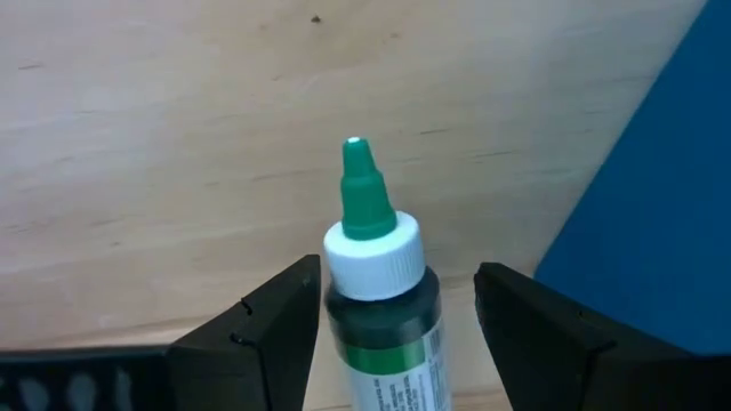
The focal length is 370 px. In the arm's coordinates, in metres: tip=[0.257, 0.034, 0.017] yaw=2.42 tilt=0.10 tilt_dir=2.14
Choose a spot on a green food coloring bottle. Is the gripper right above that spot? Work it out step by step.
Green food coloring bottle: pixel (383, 332)
Going straight down, the gripper lands at: (402, 273)
Error right in the image ≈ -0.008 m
Error up in the image ≈ -0.003 m
Image right, in the arm's axes = (cos(yaw), sin(yaw)) = (cos(2.42), sin(2.42)) = (-0.751, 0.661)
Image up, in the arm's axes = (-sin(yaw), cos(yaw)) = (-0.661, -0.751)
Move = error right * image right + error up * image up = -0.008 * (-0.751, 0.661) + (-0.003) * (-0.661, -0.751) = (0.008, -0.003) m
Target = tip + move = (0.257, 0.034) + (0.008, -0.003) = (0.265, 0.031) m
Distance to move = sqrt(0.008^2 + (-0.003)^2) = 0.009 m
Lined up (within 0.02 m)? 0.009 < 0.02, so yes
